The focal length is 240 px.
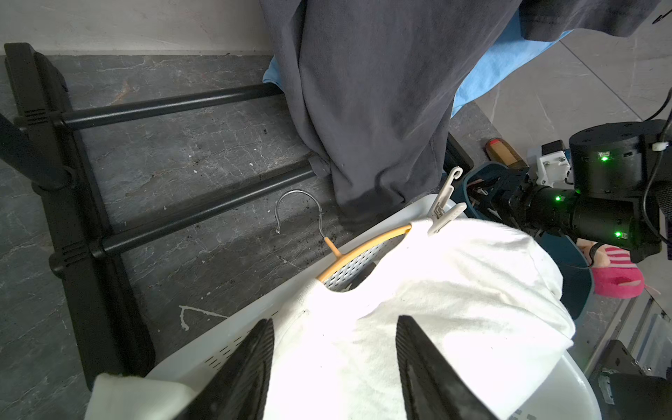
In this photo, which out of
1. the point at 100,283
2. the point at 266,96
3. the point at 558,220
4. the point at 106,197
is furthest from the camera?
the point at 266,96

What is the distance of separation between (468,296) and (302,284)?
0.168 metres

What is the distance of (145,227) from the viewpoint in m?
0.238

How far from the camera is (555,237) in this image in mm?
418

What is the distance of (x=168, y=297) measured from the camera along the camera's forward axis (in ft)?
0.811

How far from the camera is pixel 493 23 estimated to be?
236 mm

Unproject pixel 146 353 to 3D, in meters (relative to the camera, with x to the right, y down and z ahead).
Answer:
(-0.171, 0.130, 0.212)

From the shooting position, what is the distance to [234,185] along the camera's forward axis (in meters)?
0.323

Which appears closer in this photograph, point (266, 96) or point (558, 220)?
point (558, 220)

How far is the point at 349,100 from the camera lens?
294 millimetres

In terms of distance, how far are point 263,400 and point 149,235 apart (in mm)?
226

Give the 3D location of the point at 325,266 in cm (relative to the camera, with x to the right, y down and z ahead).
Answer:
(-0.9, 5.3, 20.3)

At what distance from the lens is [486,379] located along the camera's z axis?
20.5 centimetres

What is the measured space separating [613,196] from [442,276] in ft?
0.656

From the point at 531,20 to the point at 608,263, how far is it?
1.449 feet

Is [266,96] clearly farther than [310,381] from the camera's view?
Yes

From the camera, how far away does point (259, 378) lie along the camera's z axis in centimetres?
8.4

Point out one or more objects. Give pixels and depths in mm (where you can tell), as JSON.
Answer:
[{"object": "tan hanger", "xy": [363, 249]}, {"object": "white t-shirt", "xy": [454, 291], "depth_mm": 241}]
